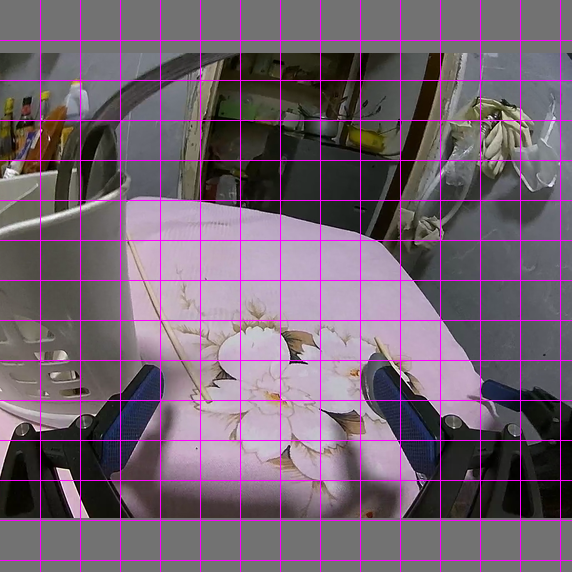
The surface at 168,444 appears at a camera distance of 111mm.
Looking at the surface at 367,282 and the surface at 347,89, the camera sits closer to the surface at 367,282.
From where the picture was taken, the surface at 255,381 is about 163mm away.
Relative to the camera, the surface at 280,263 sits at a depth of 290mm.
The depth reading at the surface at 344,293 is 281mm.
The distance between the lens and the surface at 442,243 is 770mm.
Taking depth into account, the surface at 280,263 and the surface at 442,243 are 745mm apart.
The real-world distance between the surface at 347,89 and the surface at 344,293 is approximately 1867mm.
